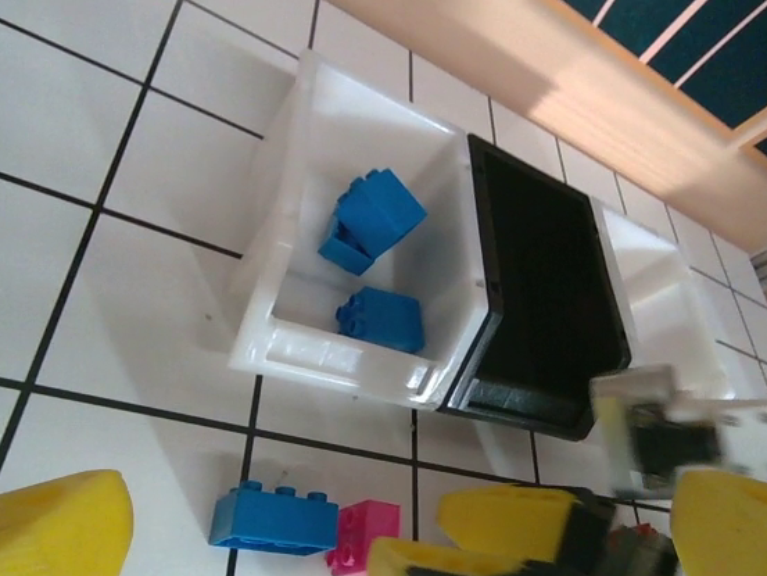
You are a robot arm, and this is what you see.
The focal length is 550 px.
Operator: Of the blue brick at x=380, y=211 and the blue lego at x=253, y=519, which would the gripper's fingertips have to travel farther to reach?
Robot: the blue brick
Operator: Which side of the white bin at x=336, y=128 are the gripper jaws on in the image, right or left?
Robot: right
Operator: In relation to the pink lego at x=371, y=519, is the blue lego at x=253, y=519 right or left in the image?
Robot: left
Operator: gripper goes 0.6 m forward, fingertips past the white bin at x=336, y=128?
Robot: yes
Operator: Vertically in the image, from the blue lego at x=253, y=519 to the white bin at x=336, y=128: up or down?
Robot: up
Operator: To reach the blue brick at x=380, y=211 in this image, which way should the pink lego at x=371, y=519 go vertically?
Robot: up
Operator: After a forward step of 0.2 m, would the gripper's fingertips sit short of the pink lego at x=371, y=519?
Robot: no
